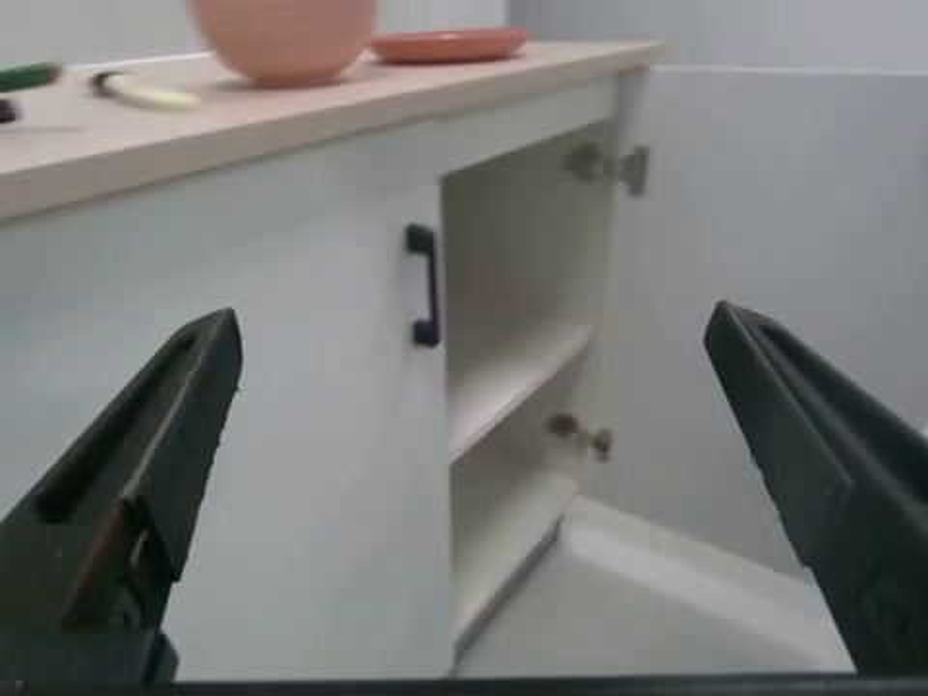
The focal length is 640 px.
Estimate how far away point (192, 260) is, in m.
0.338
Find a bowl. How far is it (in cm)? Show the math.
Location: (289, 41)
Edge pixels: (207, 43), (366, 43)
Size in the image = 366 - 207 = 159 px
Real size ≈ 11.4 cm
Distance = focal length × real size / size in the image = 640 × 11.4 / 159 = 45.9 cm
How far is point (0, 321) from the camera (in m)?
0.273
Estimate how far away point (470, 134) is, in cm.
50.7
